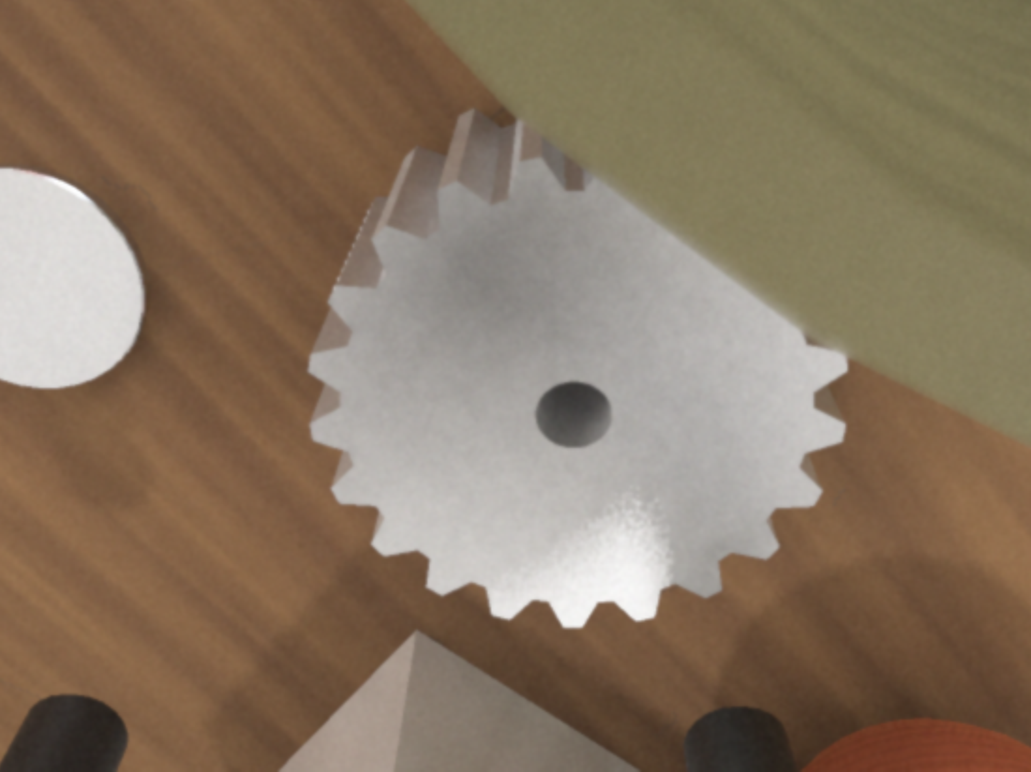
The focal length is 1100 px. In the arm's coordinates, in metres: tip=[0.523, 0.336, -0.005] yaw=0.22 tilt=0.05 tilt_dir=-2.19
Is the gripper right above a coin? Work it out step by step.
Coin: at (29, 276)
Where the gripper would land: (430, 576)
Gap right in the image: about -0.039 m
Gap up in the image: about 0.036 m
Image right, in the arm's axes = (cos(yaw), sin(yaw)) = (cos(0.22), sin(0.22)) = (0.976, 0.218)
Image up, in the arm's axes = (-sin(yaw), cos(yaw)) = (-0.218, 0.976)
Move = gap right * image right + gap up * image up = -0.039 * (0.976, 0.218) + 0.036 * (-0.218, 0.976) = (-0.046, 0.027) m
Goal = tip + move = (0.523, 0.336) + (-0.046, 0.027) = (0.477, 0.363) m
Distance to move = sqrt((-0.046)^2 + 0.027^2) = 0.053 m
Lined up (within 0.02 m)? 0.053 >= 0.02, so no
